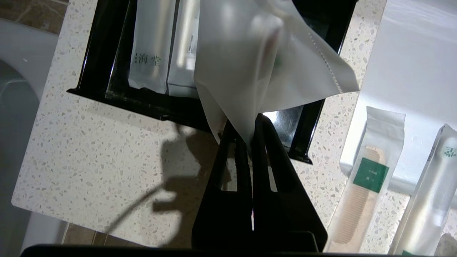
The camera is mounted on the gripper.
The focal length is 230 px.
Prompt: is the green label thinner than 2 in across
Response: yes

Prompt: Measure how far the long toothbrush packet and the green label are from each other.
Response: I get 2.3 in.

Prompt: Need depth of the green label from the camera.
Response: Estimated at 9.1 in.

